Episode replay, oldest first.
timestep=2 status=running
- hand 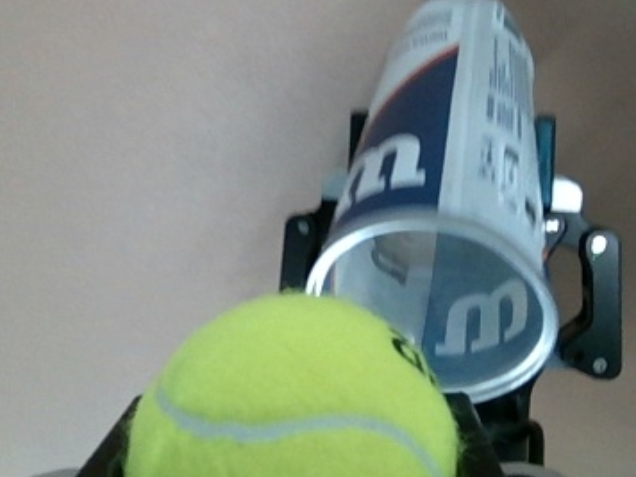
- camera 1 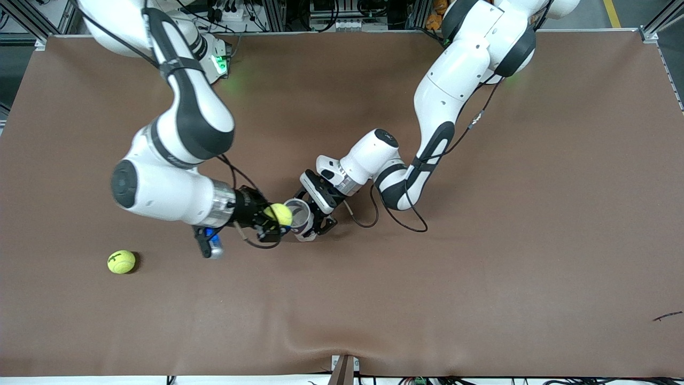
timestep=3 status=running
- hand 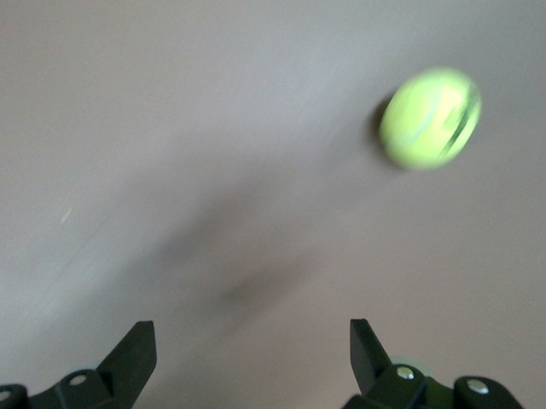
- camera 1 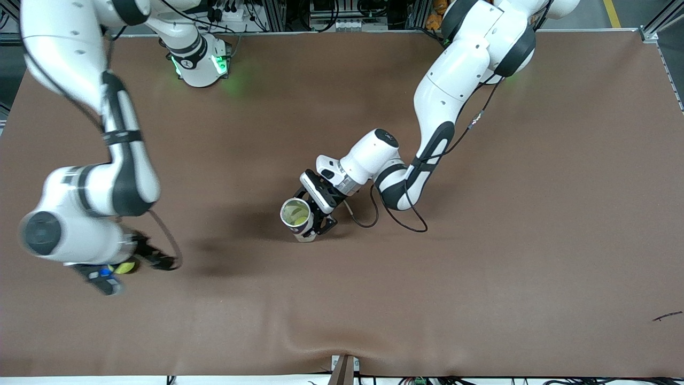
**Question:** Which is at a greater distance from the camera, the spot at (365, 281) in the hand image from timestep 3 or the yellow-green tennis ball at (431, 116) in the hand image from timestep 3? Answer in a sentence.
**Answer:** Between the spot at (365, 281) in the hand image from timestep 3 and the yellow-green tennis ball at (431, 116) in the hand image from timestep 3, the greater distance from the camera belongs to the spot at (365, 281) in the hand image from timestep 3.

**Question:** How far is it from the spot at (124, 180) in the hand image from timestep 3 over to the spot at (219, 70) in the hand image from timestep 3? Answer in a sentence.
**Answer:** distance from the spot at (124, 180) in the hand image from timestep 3 to the spot at (219, 70) in the hand image from timestep 3 is roughly 5.1 in

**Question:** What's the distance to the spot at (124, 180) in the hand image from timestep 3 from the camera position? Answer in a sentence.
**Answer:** The distance between the lens and the spot at (124, 180) in the hand image from timestep 3 is 11.6 in.

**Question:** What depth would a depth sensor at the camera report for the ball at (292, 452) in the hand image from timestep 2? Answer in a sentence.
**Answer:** The estimated depth of the ball at (292, 452) in the hand image from timestep 2 from the camera is 4.3 in.

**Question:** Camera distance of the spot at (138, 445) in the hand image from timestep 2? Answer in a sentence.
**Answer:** The z-distance from the camera to the spot at (138, 445) in the hand image from timestep 2 is 4.9 in.

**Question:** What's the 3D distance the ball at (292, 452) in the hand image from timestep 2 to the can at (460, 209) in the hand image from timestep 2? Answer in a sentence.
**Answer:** The distance separating the ball at (292, 452) in the hand image from timestep 2 and the can at (460, 209) in the hand image from timestep 2 is roughly 5.0 in.

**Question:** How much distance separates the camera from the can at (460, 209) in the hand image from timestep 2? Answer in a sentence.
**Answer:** The can at (460, 209) in the hand image from timestep 2 is at a depth of 8.6 in.

